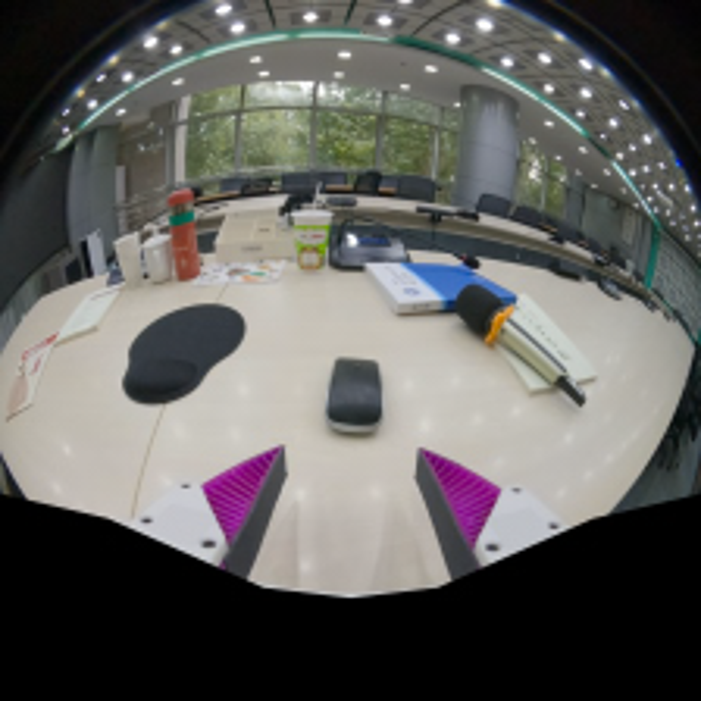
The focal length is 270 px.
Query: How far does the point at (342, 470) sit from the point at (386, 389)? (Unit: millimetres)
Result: Straight line: 119 mm.
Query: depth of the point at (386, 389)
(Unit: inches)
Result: Around 12.6 in.
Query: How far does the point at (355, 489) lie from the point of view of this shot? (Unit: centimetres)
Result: Its depth is about 21.6 cm.
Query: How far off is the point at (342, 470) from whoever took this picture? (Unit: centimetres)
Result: The camera is 23.1 cm from the point at (342, 470).
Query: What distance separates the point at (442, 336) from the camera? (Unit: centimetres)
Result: Close to 42.0 cm.
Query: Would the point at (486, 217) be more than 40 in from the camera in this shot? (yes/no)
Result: Yes
